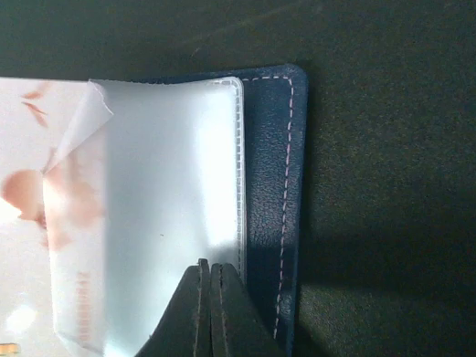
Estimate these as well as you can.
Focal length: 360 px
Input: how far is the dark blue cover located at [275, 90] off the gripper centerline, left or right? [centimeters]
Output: Should be 1.7 centimeters right.
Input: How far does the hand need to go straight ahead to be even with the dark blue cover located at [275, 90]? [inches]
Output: 0.9 inches in the pointing direction.
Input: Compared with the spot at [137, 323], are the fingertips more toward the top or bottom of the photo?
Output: The fingertips are nearer the top of the photo than the spot at [137, 323].
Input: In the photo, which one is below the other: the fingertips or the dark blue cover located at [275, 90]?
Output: In the photo, the fingertips are below the dark blue cover located at [275, 90].
